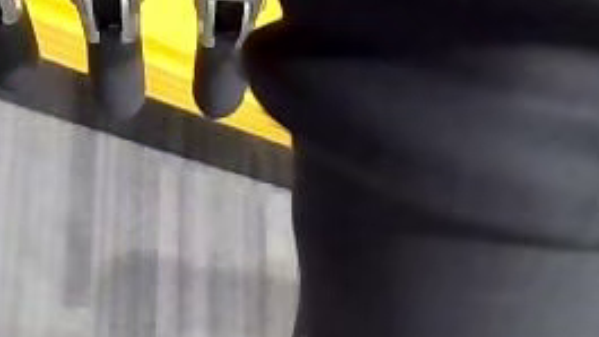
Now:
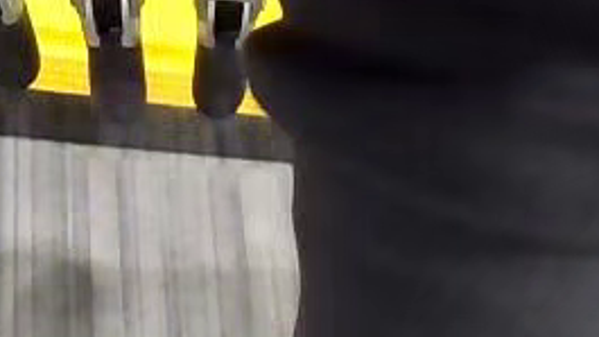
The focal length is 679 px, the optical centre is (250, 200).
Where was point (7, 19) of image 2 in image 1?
on the gripper
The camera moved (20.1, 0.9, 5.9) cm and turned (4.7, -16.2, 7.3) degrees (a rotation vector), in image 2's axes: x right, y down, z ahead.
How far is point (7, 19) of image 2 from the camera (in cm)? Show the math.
In image 1: it moves with the camera, so can't triangulate
Depth by eye ≈ 15.2 cm
